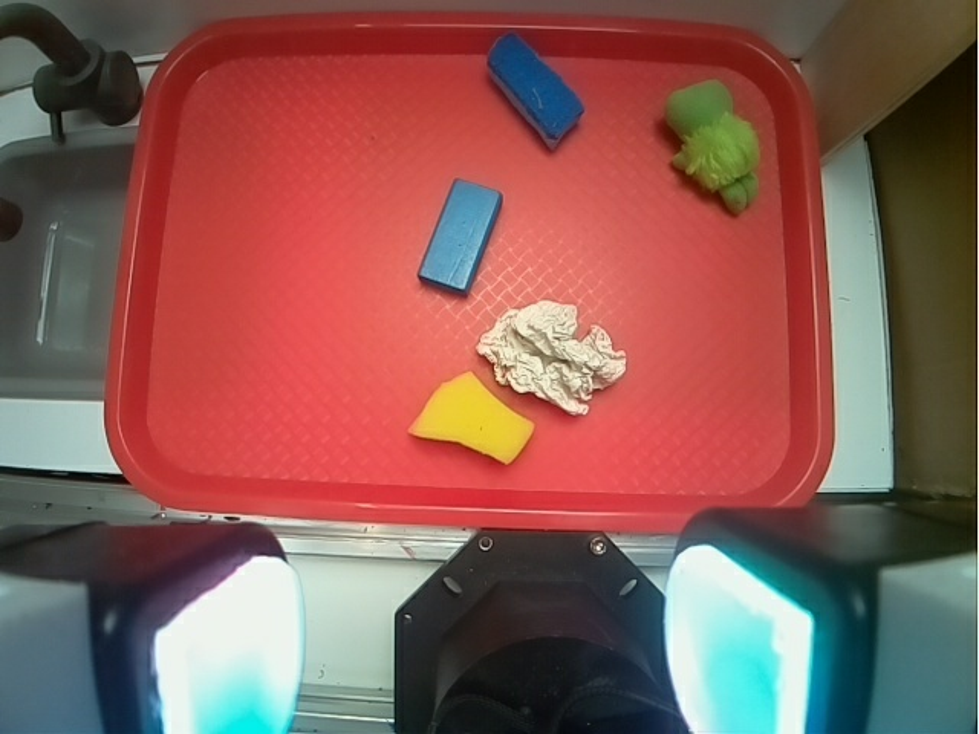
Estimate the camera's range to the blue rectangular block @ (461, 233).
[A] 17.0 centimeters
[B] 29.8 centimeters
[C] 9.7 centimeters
[B]
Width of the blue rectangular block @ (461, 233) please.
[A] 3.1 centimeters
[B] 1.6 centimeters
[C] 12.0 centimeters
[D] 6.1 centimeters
[A]
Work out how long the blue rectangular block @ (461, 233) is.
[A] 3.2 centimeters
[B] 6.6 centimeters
[B]
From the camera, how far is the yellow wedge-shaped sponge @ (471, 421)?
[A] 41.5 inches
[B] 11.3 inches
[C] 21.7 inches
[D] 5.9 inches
[B]
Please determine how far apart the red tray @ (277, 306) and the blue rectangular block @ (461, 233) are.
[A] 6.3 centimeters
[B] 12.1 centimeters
[B]
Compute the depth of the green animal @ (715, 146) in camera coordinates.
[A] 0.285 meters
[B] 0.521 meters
[A]
